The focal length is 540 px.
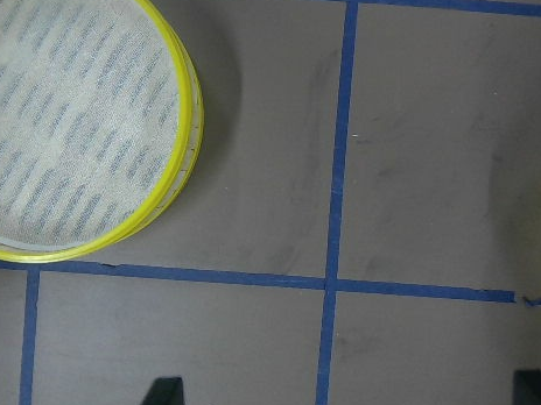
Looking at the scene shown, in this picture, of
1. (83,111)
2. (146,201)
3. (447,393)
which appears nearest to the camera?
(146,201)

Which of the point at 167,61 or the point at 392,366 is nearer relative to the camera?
the point at 167,61

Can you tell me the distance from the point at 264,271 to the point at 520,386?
317 millimetres

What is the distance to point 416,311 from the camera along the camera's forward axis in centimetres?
44.1

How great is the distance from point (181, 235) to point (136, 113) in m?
0.105

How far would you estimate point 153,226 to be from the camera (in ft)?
1.471

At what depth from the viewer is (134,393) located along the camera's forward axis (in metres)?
0.458

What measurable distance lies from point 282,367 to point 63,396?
7.17 inches

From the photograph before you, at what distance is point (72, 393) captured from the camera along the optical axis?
0.461m

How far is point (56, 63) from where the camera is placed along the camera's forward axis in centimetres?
41.4

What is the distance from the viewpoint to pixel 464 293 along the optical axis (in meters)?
0.439

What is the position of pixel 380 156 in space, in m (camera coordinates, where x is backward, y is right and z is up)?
(-0.436, 0.090, 0.038)

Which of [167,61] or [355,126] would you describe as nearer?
[167,61]

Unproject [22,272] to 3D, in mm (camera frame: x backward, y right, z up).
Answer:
(-457, -201, -57)

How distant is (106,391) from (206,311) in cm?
10.6

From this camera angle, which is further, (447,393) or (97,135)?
(447,393)

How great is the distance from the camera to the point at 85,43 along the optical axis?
408mm

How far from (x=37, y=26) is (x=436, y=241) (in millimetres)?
351

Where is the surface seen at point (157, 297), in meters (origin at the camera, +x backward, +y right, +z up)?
(-0.452, -0.092, -0.078)

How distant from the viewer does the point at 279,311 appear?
44.8 cm

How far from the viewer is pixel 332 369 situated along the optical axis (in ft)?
1.470

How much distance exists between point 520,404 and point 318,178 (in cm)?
31.1

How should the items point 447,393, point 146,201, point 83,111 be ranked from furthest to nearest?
point 447,393
point 83,111
point 146,201
